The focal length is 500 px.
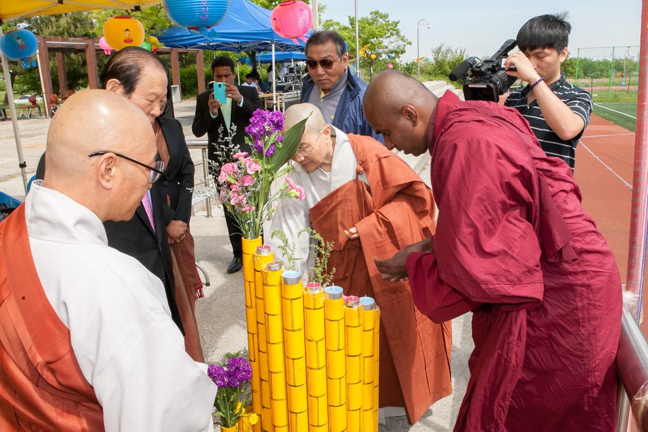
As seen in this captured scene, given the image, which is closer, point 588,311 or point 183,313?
point 588,311

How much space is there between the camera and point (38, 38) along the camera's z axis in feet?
65.5

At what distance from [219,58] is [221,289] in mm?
2039

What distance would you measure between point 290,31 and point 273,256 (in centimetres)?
503

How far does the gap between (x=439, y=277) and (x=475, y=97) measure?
113cm

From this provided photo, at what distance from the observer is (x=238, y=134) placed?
4392 millimetres

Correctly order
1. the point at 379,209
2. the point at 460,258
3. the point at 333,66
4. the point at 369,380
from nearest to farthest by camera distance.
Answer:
1. the point at 460,258
2. the point at 369,380
3. the point at 379,209
4. the point at 333,66

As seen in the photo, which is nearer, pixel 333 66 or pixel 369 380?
pixel 369 380

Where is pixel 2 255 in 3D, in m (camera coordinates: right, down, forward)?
(-0.68, 0.08, 1.04)

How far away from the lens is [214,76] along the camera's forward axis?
4513 mm

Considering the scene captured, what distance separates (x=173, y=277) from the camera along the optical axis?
8.25 feet

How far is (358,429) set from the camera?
1.90m

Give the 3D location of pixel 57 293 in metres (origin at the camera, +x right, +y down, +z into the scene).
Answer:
(-0.52, 0.15, 0.96)

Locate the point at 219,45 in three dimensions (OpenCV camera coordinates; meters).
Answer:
(-2.72, -4.43, 12.81)

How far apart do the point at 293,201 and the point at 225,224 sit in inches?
155

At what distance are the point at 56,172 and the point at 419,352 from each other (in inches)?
73.7

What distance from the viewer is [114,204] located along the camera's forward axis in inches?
44.3

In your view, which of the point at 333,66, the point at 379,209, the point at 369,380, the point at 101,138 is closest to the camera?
the point at 101,138

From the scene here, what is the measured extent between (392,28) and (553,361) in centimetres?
4002

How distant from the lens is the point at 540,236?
4.94 ft

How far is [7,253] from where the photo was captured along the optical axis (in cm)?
102

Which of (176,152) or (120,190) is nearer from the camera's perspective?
(120,190)

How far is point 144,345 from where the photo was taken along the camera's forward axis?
974 mm
